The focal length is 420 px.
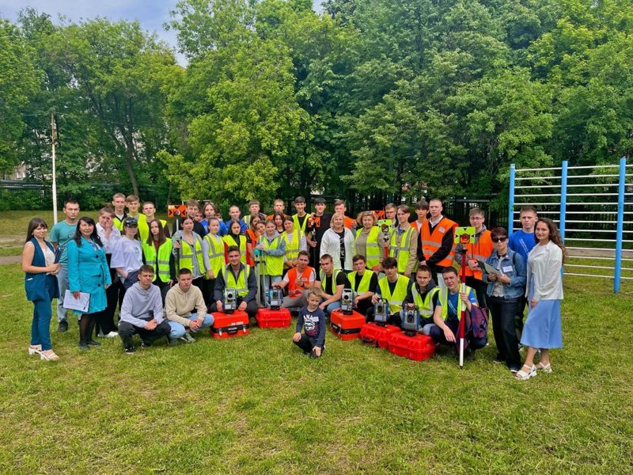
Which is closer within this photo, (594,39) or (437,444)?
(437,444)

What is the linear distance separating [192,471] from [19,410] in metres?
2.25

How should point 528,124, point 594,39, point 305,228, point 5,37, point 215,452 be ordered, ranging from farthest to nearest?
point 5,37, point 594,39, point 528,124, point 305,228, point 215,452

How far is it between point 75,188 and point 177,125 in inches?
395

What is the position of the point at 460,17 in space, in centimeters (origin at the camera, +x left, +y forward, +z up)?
(-570, 1647, 870)

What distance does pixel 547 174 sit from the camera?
14.4 m

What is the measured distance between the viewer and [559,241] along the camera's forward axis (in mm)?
4762

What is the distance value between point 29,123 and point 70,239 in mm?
30781

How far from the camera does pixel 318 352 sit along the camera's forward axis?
545 centimetres

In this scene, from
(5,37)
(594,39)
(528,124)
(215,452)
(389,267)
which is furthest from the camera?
(5,37)

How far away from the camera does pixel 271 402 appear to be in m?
4.33

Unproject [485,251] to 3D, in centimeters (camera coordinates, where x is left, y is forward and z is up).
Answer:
(-230, 568, -19)

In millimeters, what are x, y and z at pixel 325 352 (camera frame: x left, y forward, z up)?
(-124, 5676, -1567)

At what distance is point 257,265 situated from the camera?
776 cm

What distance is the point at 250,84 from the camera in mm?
18781

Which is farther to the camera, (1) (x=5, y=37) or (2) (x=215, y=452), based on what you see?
(1) (x=5, y=37)

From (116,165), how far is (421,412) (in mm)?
35554

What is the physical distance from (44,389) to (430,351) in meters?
4.61

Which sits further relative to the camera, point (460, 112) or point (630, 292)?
point (460, 112)

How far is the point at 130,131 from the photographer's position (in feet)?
111

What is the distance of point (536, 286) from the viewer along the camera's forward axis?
4.84 metres

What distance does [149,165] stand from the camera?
3544 cm

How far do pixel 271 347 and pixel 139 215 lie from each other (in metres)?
3.22
